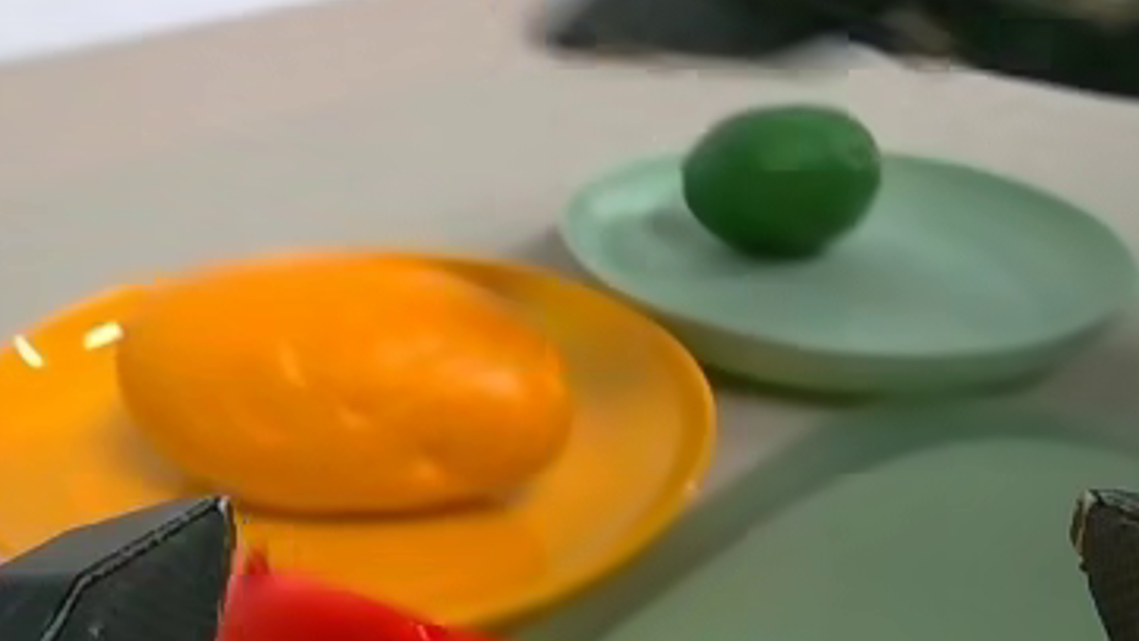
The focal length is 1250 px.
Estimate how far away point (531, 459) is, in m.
0.295
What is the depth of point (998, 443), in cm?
34.3
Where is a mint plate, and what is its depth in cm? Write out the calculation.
Location: (954, 304)
Edges: (586, 274), (1132, 252)
Size in pixels = sqrt((1132 - 586)^2 + (274 - 252)^2) = 546 px
Actual size: about 18.3 cm
Depth = focal length * actual size / size in pixels = 1250 * 18.3 / 546 = 41.9 cm
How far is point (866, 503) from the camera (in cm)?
31.6
